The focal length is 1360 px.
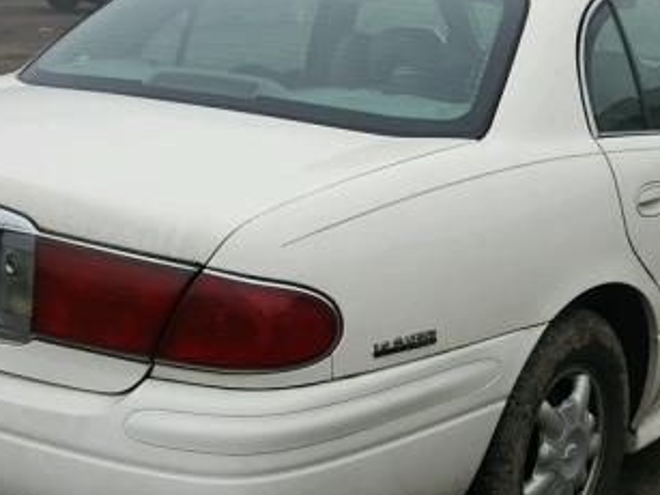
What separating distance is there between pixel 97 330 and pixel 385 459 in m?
0.62

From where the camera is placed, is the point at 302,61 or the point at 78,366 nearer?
the point at 78,366

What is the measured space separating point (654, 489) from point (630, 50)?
4.26ft

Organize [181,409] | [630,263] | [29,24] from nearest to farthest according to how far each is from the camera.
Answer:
[181,409] → [630,263] → [29,24]

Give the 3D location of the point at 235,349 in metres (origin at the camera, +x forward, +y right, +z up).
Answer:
(2.49, -0.17, -0.19)

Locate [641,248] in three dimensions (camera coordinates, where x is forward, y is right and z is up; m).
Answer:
(3.35, 0.77, 0.00)

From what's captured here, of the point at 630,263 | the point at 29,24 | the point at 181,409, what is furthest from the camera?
the point at 29,24

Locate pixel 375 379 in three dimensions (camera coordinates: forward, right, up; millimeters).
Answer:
(2623, 87, -255)

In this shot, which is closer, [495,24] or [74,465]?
[74,465]

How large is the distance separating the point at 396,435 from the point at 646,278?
0.99m

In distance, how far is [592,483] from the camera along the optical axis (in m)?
3.42

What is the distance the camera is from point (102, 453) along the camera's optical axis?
2532 millimetres

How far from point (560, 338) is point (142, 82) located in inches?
48.5

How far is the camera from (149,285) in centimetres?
252

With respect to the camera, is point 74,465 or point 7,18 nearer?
point 74,465

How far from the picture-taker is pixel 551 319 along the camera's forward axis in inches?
120

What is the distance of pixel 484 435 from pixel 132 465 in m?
0.81

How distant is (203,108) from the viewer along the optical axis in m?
3.20

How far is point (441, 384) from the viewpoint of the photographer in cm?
276

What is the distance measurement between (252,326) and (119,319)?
0.86 feet

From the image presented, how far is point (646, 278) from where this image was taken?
337 cm

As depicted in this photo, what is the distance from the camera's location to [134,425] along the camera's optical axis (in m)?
2.51

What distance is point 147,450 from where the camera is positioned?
2.50 meters
